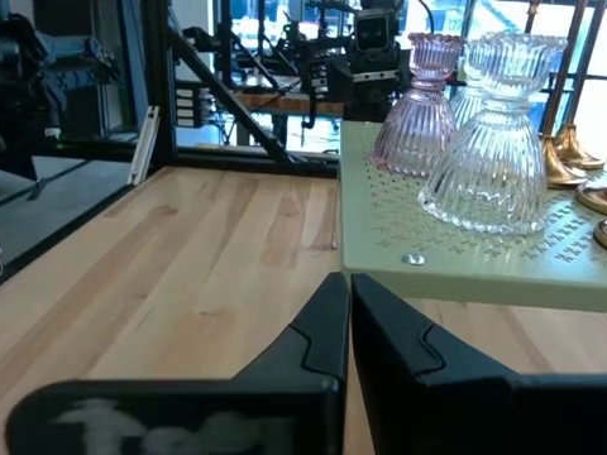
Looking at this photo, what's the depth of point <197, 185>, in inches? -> Approximately 27.5 in.
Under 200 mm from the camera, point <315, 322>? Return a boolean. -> True
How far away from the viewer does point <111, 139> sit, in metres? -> Approximately 0.810 m.
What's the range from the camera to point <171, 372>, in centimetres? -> Approximately 31.5 cm.
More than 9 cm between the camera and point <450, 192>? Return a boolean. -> True
